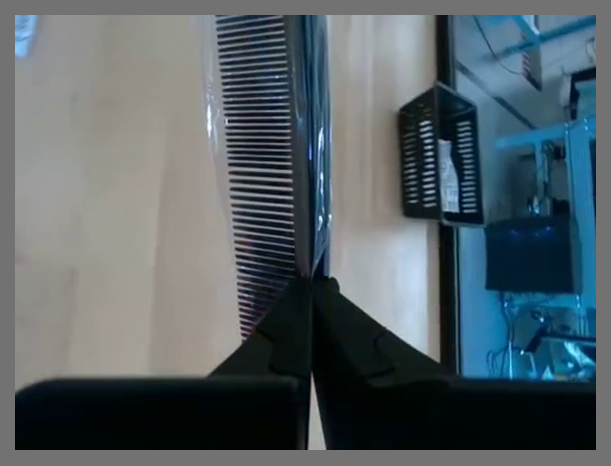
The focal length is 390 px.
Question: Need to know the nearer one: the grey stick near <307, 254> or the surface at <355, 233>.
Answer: grey stick near <307, 254>

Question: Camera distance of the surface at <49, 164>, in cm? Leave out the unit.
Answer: 20.5

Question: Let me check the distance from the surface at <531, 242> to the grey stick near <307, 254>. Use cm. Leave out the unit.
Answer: 287.0

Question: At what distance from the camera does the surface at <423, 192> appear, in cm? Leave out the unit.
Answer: 43.6

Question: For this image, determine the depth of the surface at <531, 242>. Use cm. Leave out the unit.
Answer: 259.9

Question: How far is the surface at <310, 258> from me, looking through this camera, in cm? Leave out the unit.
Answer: 10.6

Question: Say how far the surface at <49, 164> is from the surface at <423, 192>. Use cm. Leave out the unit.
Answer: 35.4

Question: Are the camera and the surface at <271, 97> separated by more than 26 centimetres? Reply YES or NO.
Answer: NO

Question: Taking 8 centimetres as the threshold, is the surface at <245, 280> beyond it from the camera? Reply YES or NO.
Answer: YES

